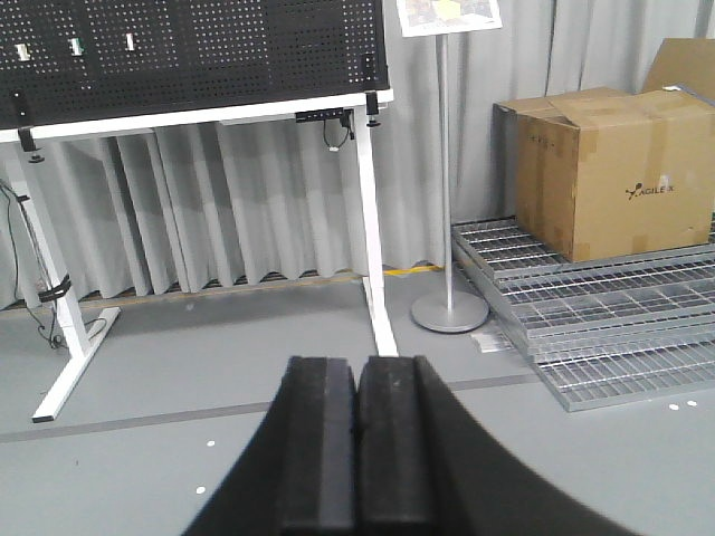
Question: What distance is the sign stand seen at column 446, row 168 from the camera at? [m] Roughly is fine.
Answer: Depth: 1.8 meters.

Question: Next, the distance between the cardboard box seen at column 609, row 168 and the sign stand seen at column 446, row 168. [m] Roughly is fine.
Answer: Best guess: 0.5 meters.

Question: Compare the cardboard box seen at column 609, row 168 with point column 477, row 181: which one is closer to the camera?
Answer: The cardboard box seen at column 609, row 168 is in front.

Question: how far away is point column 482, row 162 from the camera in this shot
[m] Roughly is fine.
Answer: It's about 2.4 meters away.

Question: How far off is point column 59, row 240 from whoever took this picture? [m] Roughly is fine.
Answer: Estimated at 2.2 meters.

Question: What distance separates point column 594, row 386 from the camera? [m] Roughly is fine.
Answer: Looks like 1.5 meters.

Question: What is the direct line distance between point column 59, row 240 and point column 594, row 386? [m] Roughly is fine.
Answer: It's about 2.0 meters.

